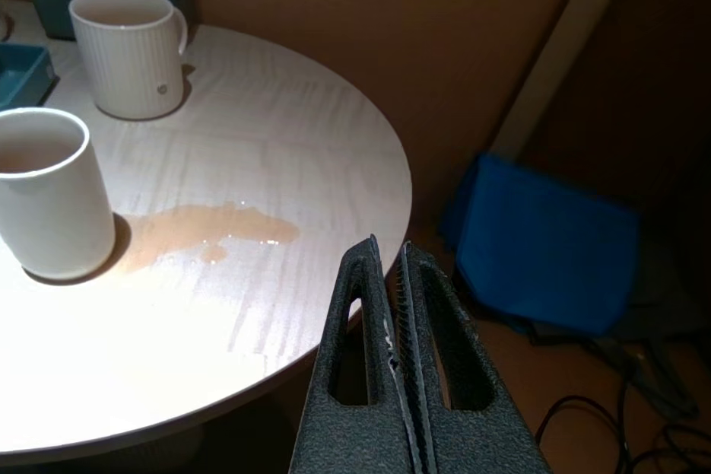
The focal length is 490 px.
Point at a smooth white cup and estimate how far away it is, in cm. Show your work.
Position in the image: (39, 191)
Opposite edges: (5, 110), (90, 273)
Size in pixels = sqrt((90 - 5)^2 + (273 - 110)^2) = 184 px
Physical size: about 12.0 cm
Distance from the camera = focal length * physical size / size in pixels = 490 * 12.0 / 184 = 32.0 cm
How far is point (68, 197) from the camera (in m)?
0.310
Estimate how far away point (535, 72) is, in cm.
74.0
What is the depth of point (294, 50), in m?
0.726
